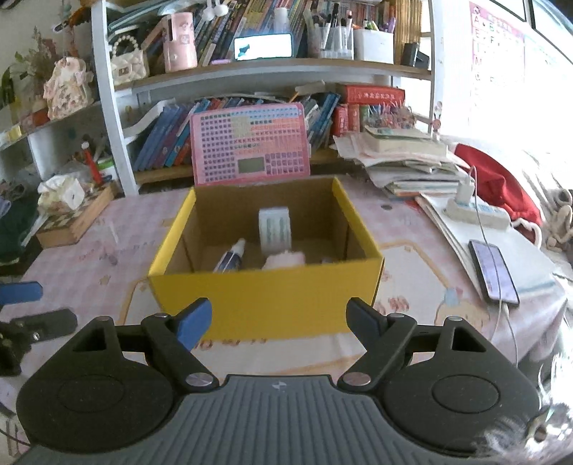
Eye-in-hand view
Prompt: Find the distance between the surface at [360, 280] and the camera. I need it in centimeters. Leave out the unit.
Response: 26.1

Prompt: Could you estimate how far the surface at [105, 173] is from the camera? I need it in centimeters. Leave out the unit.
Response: 71.9

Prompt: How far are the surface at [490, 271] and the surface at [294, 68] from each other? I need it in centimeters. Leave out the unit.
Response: 71.4

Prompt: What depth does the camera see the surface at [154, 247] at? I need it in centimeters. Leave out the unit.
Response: 49.2

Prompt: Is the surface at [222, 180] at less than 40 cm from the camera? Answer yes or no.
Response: no

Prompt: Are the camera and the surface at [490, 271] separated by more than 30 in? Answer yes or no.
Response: no

